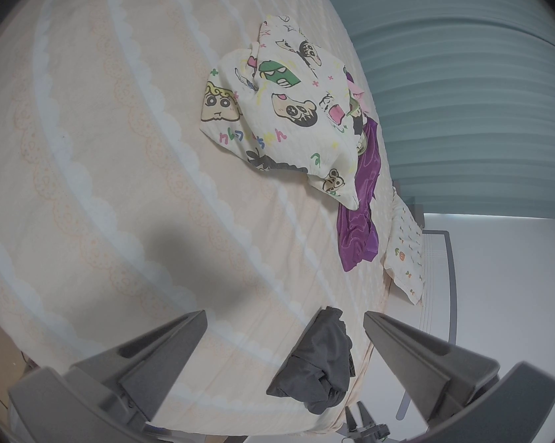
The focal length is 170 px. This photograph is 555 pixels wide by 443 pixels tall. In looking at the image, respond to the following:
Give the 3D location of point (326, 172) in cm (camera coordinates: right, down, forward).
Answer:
(5.8, -5.9, 19.6)

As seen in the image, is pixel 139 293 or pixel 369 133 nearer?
pixel 139 293

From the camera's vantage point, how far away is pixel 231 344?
0.492 feet

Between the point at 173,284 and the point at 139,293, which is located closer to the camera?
the point at 139,293

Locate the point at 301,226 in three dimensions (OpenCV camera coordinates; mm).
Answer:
(33, 7, 239)

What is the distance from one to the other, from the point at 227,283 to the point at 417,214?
5.543 ft

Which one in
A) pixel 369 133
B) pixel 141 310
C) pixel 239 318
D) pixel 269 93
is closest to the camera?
pixel 141 310

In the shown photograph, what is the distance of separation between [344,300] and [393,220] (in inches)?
30.53

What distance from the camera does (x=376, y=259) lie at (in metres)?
0.63

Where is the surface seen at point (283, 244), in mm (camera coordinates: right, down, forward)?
(8, 28, 212)

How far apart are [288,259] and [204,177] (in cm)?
14.0

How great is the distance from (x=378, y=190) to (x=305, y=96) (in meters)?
0.65

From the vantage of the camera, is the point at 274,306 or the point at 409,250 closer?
the point at 274,306

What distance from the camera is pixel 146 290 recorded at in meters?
0.10

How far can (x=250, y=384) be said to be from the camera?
161 millimetres

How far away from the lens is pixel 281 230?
8.24 inches

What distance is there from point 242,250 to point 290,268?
0.08 meters

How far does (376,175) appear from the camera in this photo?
35.5 cm

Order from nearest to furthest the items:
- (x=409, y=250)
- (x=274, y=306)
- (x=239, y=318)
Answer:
1. (x=239, y=318)
2. (x=274, y=306)
3. (x=409, y=250)

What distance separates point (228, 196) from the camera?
157mm

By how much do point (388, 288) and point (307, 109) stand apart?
111.0cm

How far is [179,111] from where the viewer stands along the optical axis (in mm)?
119

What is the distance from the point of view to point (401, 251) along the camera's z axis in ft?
2.51
